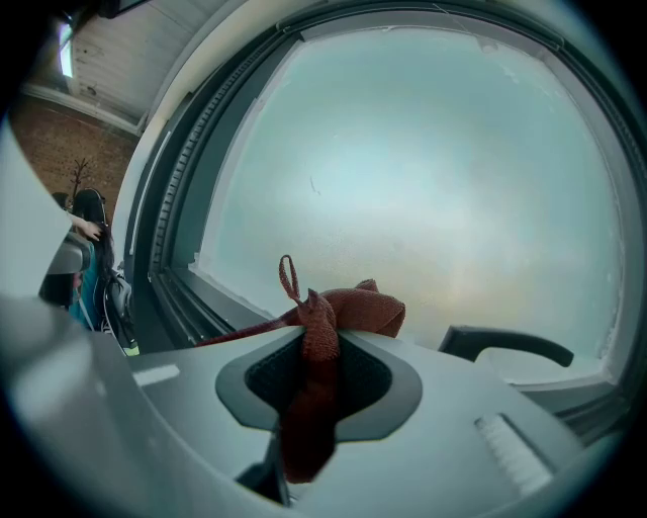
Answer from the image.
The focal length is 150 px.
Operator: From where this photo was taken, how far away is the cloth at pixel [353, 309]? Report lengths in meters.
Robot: 0.103m
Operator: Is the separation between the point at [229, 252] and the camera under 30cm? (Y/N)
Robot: Y
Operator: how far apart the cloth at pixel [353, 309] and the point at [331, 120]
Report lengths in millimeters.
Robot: 224mm
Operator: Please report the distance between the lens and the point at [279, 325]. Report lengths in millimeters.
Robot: 104mm
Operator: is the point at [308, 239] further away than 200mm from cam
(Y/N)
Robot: N
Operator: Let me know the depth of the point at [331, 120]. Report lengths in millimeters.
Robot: 165mm
